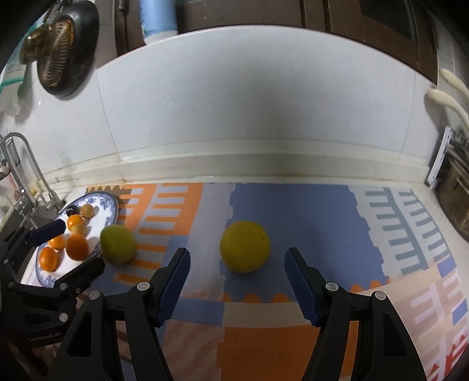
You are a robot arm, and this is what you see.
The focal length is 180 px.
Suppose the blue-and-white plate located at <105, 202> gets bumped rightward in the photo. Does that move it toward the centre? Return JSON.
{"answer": "yes"}
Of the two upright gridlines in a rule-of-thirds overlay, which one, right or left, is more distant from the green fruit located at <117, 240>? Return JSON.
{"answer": "right"}
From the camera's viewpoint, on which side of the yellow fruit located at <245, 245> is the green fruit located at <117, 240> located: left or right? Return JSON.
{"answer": "left"}
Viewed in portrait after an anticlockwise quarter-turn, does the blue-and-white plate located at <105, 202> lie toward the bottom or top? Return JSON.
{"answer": "bottom"}
